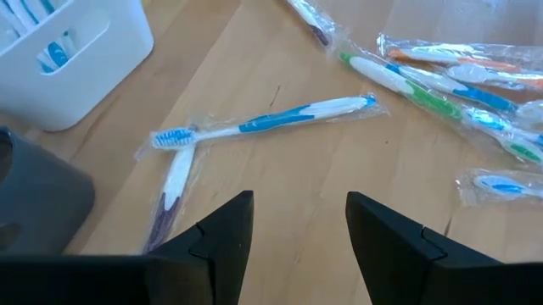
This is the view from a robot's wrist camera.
end effector approach distance the blue-and-white toothbrush at (170,139) (mm) ... 94
lateral gap from the fingertips to the grey bin at (46,187) (mm; positive means right) ... -142
distance from camera to the grey bin at (46,187) (mm) ... 157
the blue-and-white toothbrush at (170,139) lateral offset from jaws (mm; use signs: + is right) ... -85
